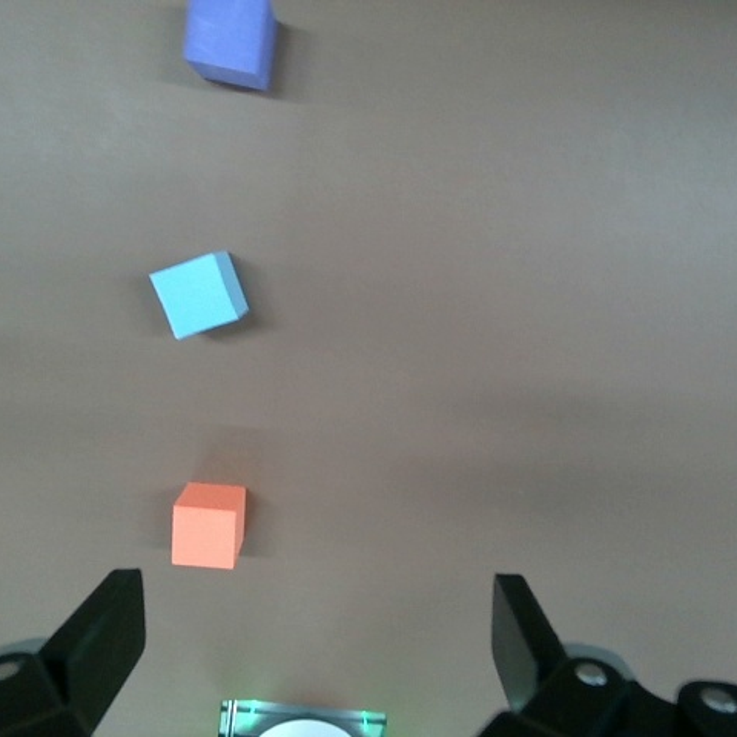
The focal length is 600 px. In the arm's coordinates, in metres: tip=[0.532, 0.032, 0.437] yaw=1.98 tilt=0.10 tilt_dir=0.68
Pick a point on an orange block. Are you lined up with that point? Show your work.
Orange block: pixel (208, 513)
Where the gripper would land: (336, 339)
Gap right in the image ≈ -0.127 m
Gap up in the image ≈ -0.160 m
Image right, in the arm's axes = (cos(yaw), sin(yaw)) = (cos(1.98), sin(1.98)) = (-0.398, 0.917)
Image up, in the arm's axes = (-sin(yaw), cos(yaw)) = (-0.917, -0.398)
Move = gap right × image right + gap up × image up = -0.127 × (-0.398, 0.917) + (-0.160) × (-0.917, -0.398) = (0.197, -0.053) m
Goal = tip + move = (0.532, 0.032) + (0.197, -0.053) = (0.729, -0.021) m
Distance to move = √(0.197² + (-0.053)²) = 0.204 m
Lined up (within 0.02 m)? 0.204 ≥ 0.02, so no
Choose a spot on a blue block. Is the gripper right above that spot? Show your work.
Blue block: pixel (200, 292)
Where the gripper would land: (336, 339)
Gap right in the image ≈ -0.117 m
Gap up in the image ≈ 0.053 m
Image right, in the arm's axes = (cos(yaw), sin(yaw)) = (cos(1.98), sin(1.98)) = (-0.398, 0.917)
Image up, in the arm's axes = (-sin(yaw), cos(yaw)) = (-0.917, -0.398)
Move = gap right × image right + gap up × image up = -0.117 × (-0.398, 0.917) + 0.053 × (-0.917, -0.398) = (-0.002, -0.128) m
Goal = tip + move = (0.532, 0.032) + (-0.002, -0.128) = (0.530, -0.096) m
Distance to move = √((-0.002)² + (-0.128)²) = 0.128 m
Lined up (within 0.02 m)? 0.128 ≥ 0.02, so no
